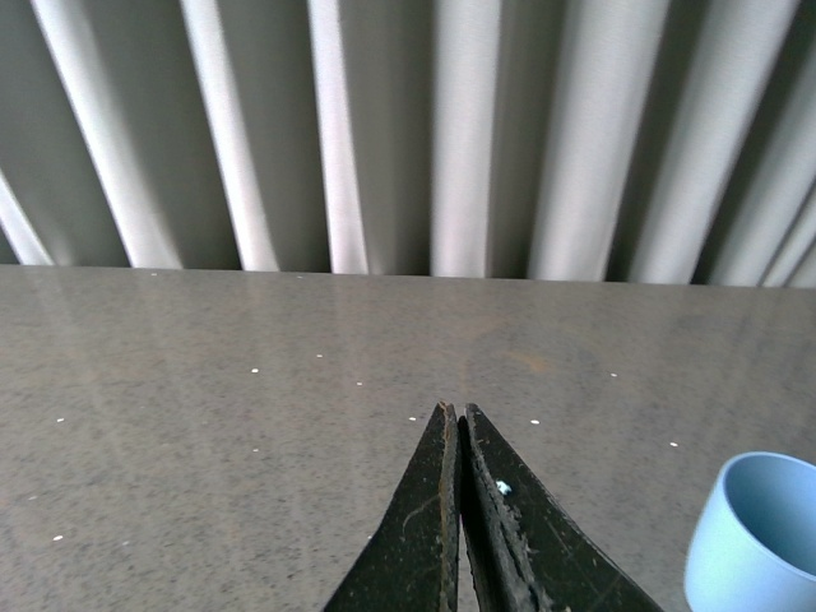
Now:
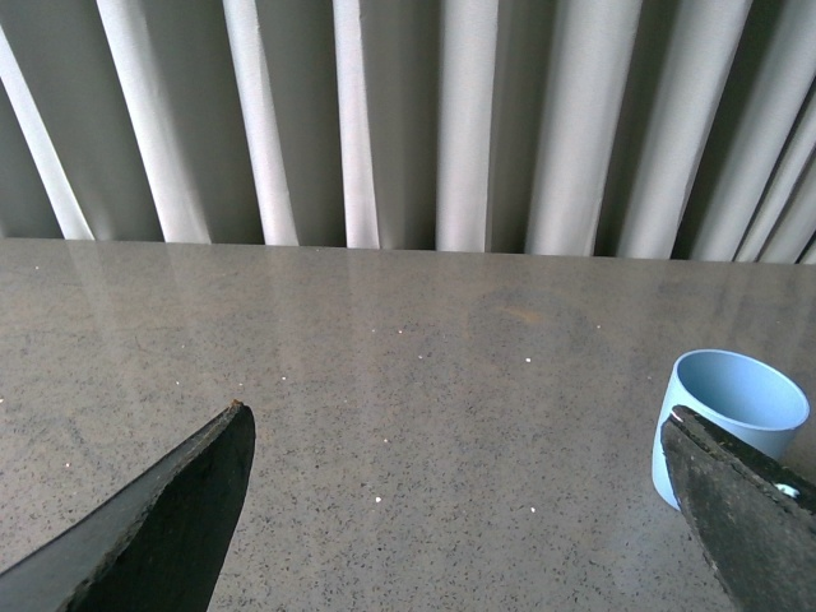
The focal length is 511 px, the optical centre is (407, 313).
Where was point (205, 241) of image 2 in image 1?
[176, 267]
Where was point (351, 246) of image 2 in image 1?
[336, 272]
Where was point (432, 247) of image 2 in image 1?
[427, 273]
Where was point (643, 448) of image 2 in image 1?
[671, 545]
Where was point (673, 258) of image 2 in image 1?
[693, 283]
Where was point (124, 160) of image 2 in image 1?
[81, 178]
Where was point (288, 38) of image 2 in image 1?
[258, 45]
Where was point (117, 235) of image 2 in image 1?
[79, 260]
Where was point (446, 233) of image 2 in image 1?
[442, 258]
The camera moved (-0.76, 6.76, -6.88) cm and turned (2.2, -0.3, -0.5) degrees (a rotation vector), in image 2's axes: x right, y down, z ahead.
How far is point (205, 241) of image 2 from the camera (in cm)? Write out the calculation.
In image 1: (176, 267)
Lens distortion: small
With the camera's turn undone = (176, 267) rotated by (-2.2, 0.3, 0.5) degrees = (180, 285)
Shift in y = 285 - 241 = 44 px
Pixels from centre = 285 - 313 = -28 px
Depth = (focal length * move down - pixels from centre * move ahead) / shift = (511 * 6.76 - (-28) * (-6.88)) / 44 = (3454.36 - 192.64) / 44 = 3261.72 / 44 = 74.1 cm
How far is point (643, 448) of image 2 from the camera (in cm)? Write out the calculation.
In image 1: (671, 545)
Lens distortion: small
With the camera's turn undone = (671, 545) rotated by (-2.2, 0.3, 0.5) degrees = (677, 572)
Shift in y = 572 - 448 = 124 px
Pixels from centre = 572 - 313 = 259 px
Depth = (focal length * move down - pixels from centre * move ahead) / shift = (511 * 6.76 - 259 * (-6.88)) / 124 = (3454.36 - (-1781.92)) / 124 = 5236.28 / 124 = 42.2 cm
